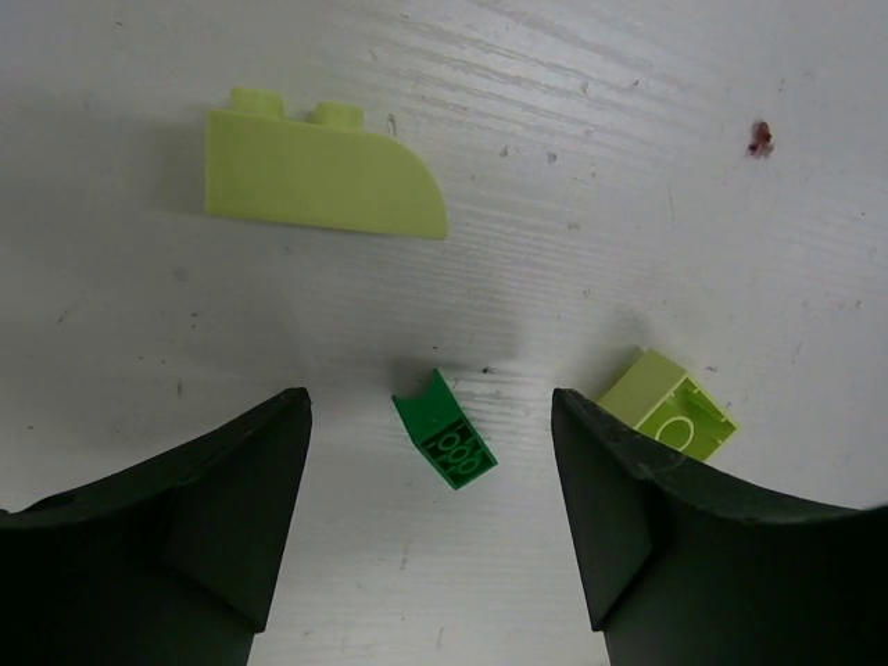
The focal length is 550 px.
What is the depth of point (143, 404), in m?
0.142
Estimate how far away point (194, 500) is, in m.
0.086
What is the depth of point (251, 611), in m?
0.110
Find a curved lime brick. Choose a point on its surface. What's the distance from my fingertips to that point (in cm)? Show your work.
Where the fingertips would meet: at (426, 400), depth ≈ 14.9 cm
Curved lime brick: at (322, 172), depth ≈ 10.4 cm
Forward = object depth − fingertip depth = 10.4 − 14.9 = -4.5 cm
Right of the fingertips ≈ -1.8 cm
Down from the fingertips ≈ -4.8 cm
Total distance = √(forward² + right² + down²) = √((-4.5)² + (-1.8)² + (-4.8)²) = 6.8 cm
